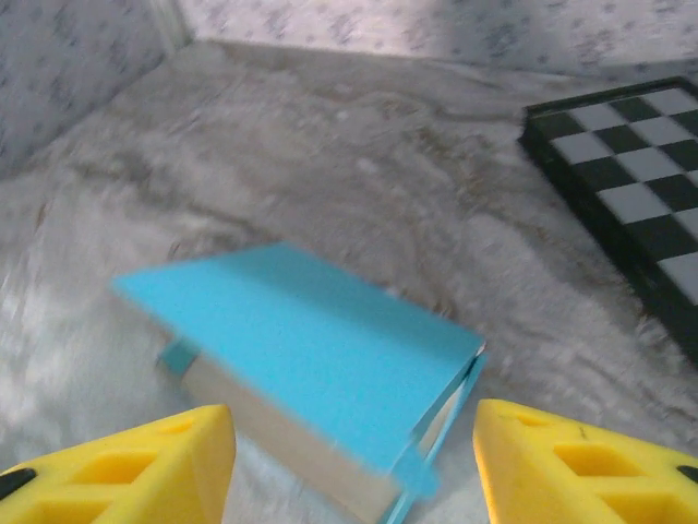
> If x were measured leftward from the right edge, which of the checkerboard at (633, 175) and the image centre would have the higher x, the centre or the object?
the centre
> If you covered the half of the photo that does show the part of the checkerboard at (633, 175), which half would stay visible, left or right?
left
